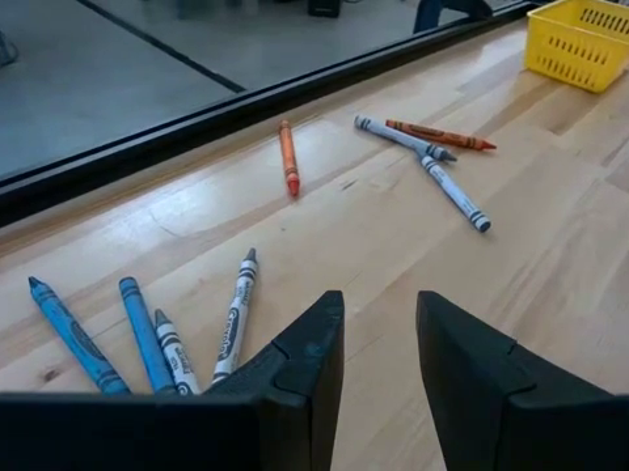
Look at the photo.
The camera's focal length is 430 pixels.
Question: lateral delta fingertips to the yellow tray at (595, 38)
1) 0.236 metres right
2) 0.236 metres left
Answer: 1

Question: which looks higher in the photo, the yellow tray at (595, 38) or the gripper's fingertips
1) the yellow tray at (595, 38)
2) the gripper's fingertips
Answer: 1

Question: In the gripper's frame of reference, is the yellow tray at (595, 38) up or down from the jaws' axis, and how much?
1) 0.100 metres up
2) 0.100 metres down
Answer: 1

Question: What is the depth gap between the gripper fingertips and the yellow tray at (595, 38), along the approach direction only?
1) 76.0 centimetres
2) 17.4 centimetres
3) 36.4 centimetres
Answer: 3

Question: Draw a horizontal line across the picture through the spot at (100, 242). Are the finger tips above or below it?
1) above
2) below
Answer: 2

